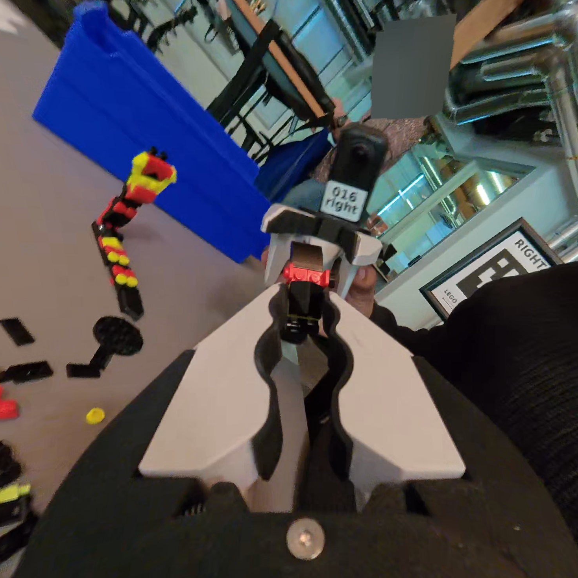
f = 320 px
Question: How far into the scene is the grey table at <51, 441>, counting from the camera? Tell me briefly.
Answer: Close to 14.9 centimetres.

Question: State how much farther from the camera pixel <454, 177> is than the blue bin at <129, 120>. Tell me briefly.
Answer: Pixel <454, 177> sits 347.0 centimetres further back.

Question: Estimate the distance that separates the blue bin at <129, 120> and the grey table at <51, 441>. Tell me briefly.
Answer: approx 31.6 centimetres

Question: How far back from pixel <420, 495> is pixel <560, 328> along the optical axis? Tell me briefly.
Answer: Something like 17.7 centimetres.

